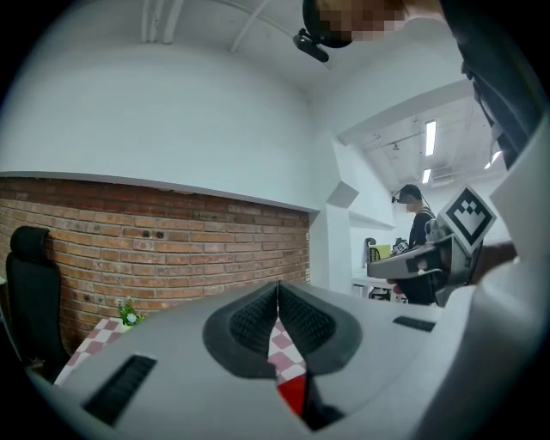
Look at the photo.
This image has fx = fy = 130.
(1) Tell me the distance from the viewpoint to pixel (285, 218). Tell me briefly.
Solution: The distance between the lens and pixel (285, 218) is 100.1 cm.
(2) pixel (302, 125) vs pixel (249, 247), which is further away
Tell me briefly.
Solution: Looking at pixel (302, 125) and pixel (249, 247), the one further back is pixel (302, 125).
(3) What's the depth of pixel (347, 263) in this frame? Tell me briefly.
Solution: Pixel (347, 263) has a depth from the camera of 109.8 cm.
(4) Nearer to camera: pixel (259, 173), or pixel (322, 122)? Tell me briefly.
Solution: In the depth comparison of pixel (259, 173) and pixel (322, 122), the closer one is pixel (259, 173).
(5) Tell me how far into the scene pixel (194, 294) sits, measured from the camera. Tell me briefly.
Solution: In camera coordinates, pixel (194, 294) has a depth of 55.8 cm.
